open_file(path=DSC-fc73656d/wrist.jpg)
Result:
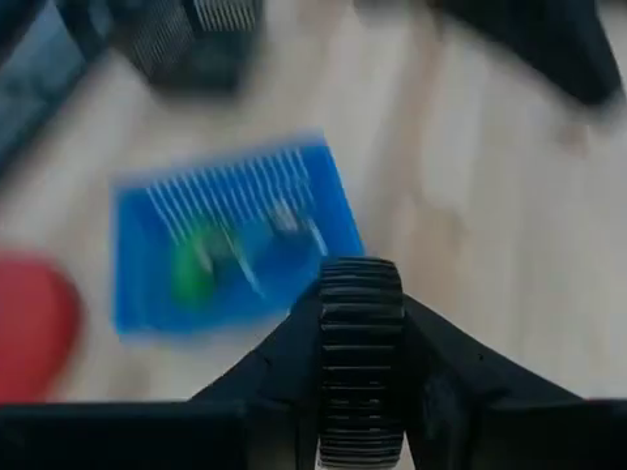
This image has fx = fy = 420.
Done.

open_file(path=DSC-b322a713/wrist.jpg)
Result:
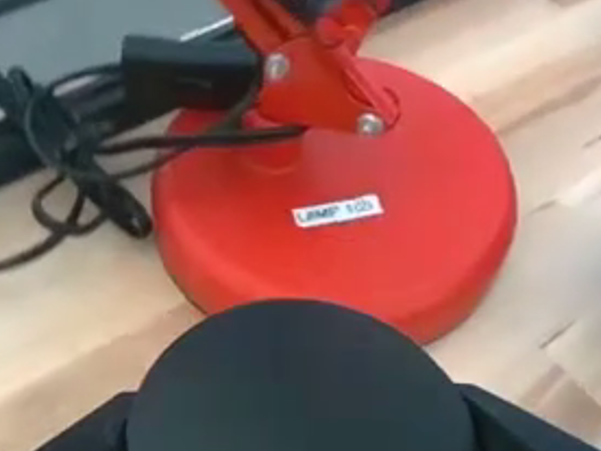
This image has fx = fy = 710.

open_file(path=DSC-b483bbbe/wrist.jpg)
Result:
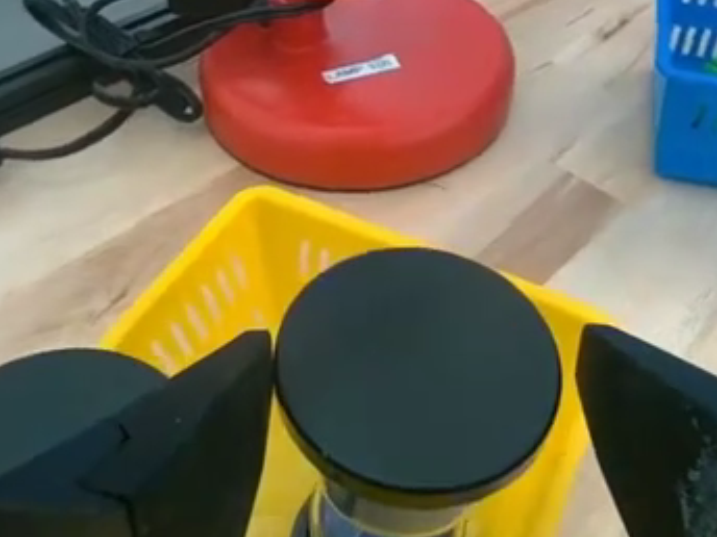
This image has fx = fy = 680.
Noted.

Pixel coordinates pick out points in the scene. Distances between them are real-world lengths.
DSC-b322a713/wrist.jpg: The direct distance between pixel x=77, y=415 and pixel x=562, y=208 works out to 21.9 centimeters.
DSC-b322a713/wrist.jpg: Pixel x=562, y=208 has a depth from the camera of 31.7 centimeters.
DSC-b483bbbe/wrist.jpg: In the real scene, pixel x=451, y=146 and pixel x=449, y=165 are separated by 0.9 centimeters, point to point.
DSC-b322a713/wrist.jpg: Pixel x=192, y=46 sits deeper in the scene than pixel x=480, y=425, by 18.9 centimeters.
